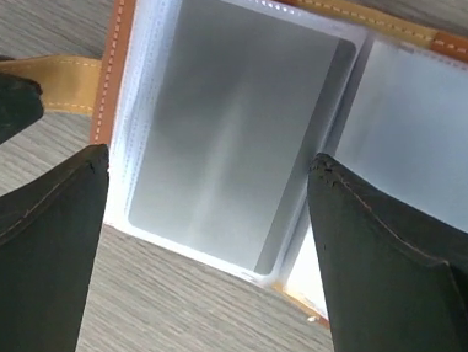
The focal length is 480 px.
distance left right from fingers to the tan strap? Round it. Left by 5 centimetres
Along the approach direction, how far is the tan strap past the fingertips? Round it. 3 centimetres
